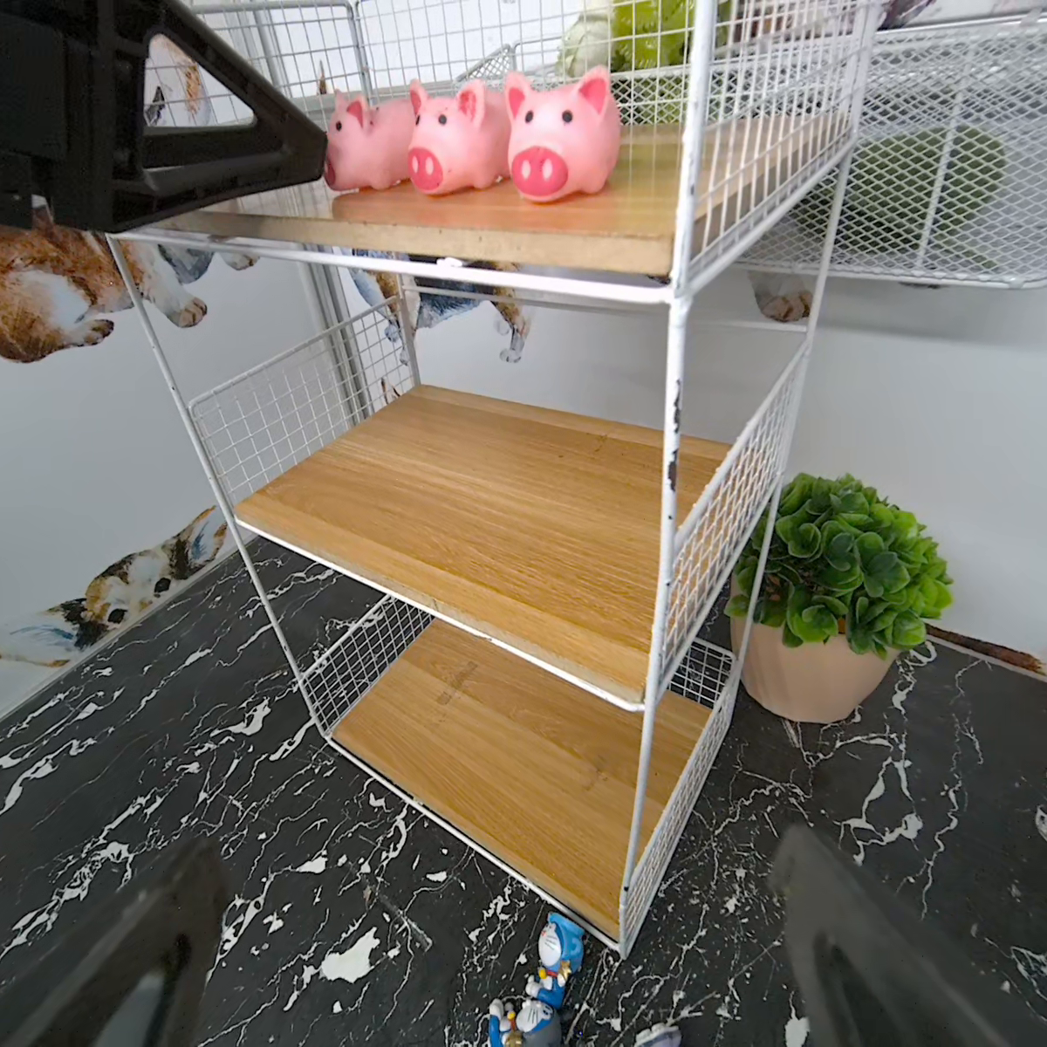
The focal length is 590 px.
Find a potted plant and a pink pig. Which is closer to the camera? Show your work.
Potted plant: at (855, 579), depth ≈ 38.0 cm
Pink pig: at (564, 125), depth ≈ 16.8 cm
Comparison: 16.8 < 38.0
Closer: pink pig
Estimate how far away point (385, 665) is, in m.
0.58
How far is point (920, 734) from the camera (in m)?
0.47
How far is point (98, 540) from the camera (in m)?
0.70
